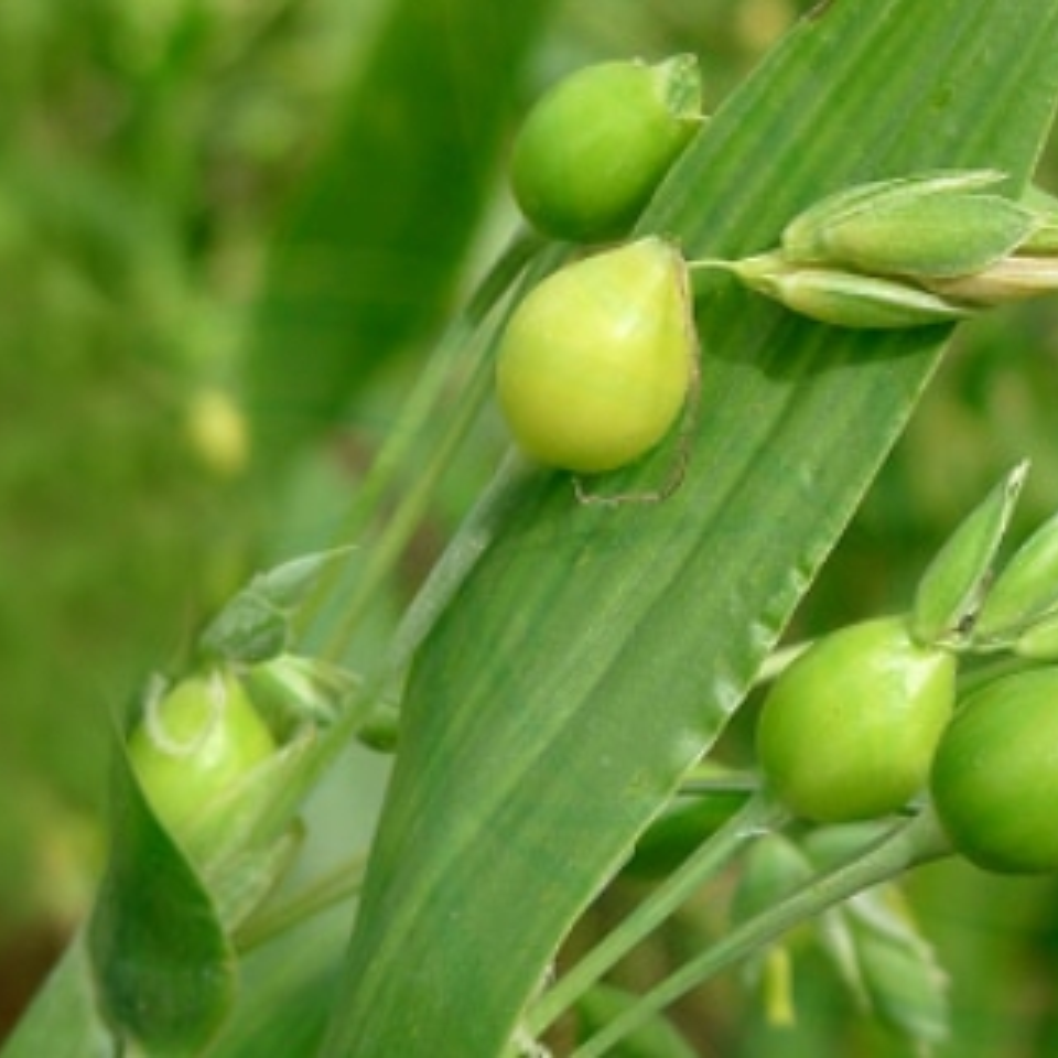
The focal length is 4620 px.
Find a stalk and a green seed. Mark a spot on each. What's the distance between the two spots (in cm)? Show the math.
Stalk: pixel (656, 910), depth: about 17.0 cm
Green seed: pixel (1046, 765), depth: about 16.5 cm
Difference in the image plane: about 1.5 cm
Depth difference = 17.0 - 16.5 = 0.5 cm
Straight-line distance = sqrt(difference in the image plane^2 + depth difference^2) = sqrt(1.5^2 + 0.5^2) = 1.6 cm
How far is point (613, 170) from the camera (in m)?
0.176
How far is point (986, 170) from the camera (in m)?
0.174
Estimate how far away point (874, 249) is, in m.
0.169
